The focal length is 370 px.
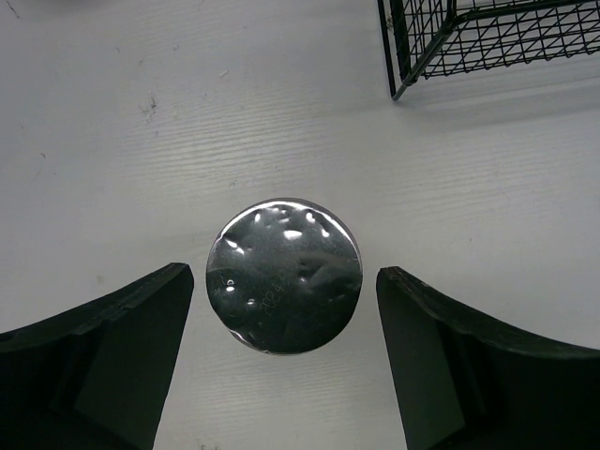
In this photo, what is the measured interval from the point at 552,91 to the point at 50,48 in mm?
387

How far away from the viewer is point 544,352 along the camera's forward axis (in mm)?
62

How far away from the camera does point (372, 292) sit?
0.277m

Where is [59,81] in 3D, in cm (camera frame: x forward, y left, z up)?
(28.4, 18.6, 11.8)

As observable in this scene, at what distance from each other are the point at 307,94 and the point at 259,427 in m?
0.259

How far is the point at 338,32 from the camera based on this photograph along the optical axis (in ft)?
0.905

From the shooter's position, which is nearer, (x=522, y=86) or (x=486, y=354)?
(x=486, y=354)

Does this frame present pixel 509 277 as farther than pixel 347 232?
Yes

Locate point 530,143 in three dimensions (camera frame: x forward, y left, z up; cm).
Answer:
(27.2, -17.5, 6.5)

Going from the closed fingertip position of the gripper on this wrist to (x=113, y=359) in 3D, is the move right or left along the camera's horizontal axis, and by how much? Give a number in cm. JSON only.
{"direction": "left", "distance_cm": 3.8}

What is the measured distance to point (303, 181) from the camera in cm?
27.8

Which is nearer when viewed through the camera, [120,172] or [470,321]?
[470,321]

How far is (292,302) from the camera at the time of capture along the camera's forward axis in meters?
0.129

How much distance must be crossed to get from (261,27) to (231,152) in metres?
0.098

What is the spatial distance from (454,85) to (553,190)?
10.8 centimetres

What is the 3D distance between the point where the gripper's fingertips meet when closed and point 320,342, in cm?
3.3

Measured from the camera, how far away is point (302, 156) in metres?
0.278

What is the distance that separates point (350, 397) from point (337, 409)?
0.013 metres

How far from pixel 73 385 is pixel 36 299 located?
0.891 ft

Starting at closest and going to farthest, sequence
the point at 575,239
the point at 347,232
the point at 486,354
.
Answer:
the point at 486,354
the point at 347,232
the point at 575,239

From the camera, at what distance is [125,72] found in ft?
0.926

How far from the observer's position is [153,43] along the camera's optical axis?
0.281 meters

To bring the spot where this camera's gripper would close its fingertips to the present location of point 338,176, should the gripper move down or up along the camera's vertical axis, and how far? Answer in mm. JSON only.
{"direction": "up", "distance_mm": 58}

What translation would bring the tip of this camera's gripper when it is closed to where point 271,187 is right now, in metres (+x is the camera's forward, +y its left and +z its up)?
(0.130, 0.013, 0.050)

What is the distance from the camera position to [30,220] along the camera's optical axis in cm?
28.6

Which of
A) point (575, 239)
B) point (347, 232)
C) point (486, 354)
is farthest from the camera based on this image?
point (575, 239)

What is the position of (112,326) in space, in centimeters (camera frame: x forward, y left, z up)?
(8.5, 4.3, -2.2)
